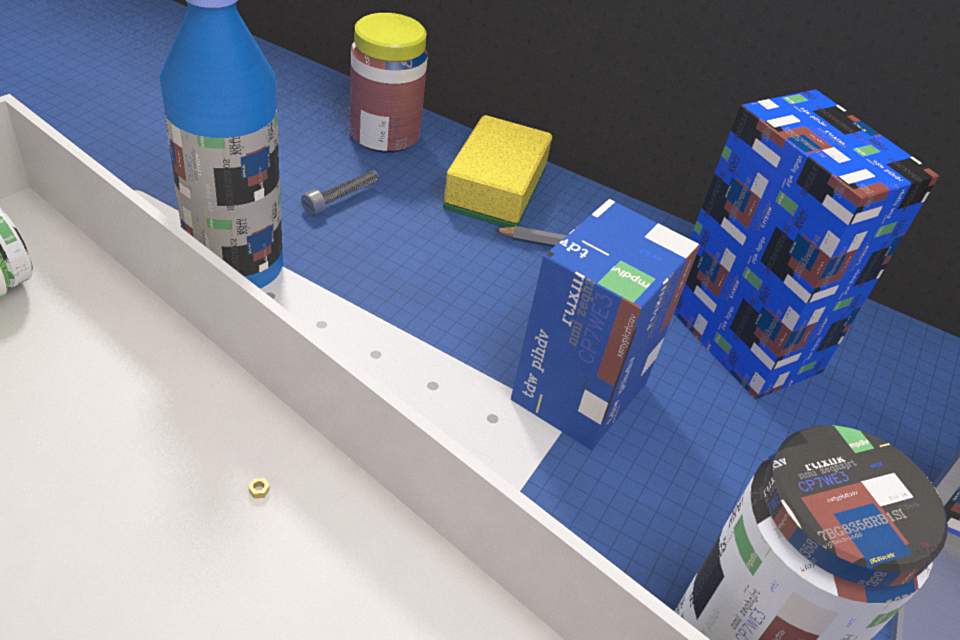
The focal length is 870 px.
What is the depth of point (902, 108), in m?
0.677
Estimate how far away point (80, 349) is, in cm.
53.3
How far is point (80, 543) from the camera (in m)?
0.442
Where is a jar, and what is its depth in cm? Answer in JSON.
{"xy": [820, 543], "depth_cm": 32.6}
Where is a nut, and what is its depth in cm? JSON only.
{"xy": [257, 484], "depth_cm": 47.8}
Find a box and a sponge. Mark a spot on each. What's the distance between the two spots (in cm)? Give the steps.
Box: at (795, 237), depth ≈ 51.2 cm
Sponge: at (497, 172), depth ≈ 66.9 cm
Difference in the image plane ≈ 18.5 cm
Depth difference = 66.9 - 51.2 = 15.7 cm
Total distance = sqrt(difference in the image plane^2 + depth difference^2) = sqrt(18.5^2 + 15.7^2) = 24.3 cm
